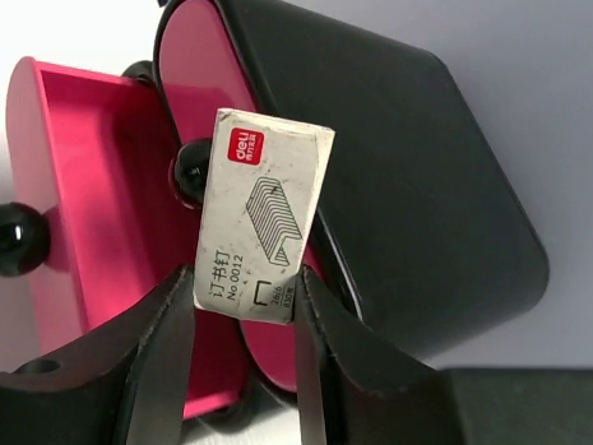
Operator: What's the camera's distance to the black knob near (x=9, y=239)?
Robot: 18.3 cm
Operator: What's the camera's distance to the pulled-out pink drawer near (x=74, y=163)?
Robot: 24.7 cm
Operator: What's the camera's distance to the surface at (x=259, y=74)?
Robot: 19.7 cm
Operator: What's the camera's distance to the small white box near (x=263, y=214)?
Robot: 12.8 cm
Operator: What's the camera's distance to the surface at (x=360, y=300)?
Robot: 17.3 cm
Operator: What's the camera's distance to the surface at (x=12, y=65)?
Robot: 33.6 cm
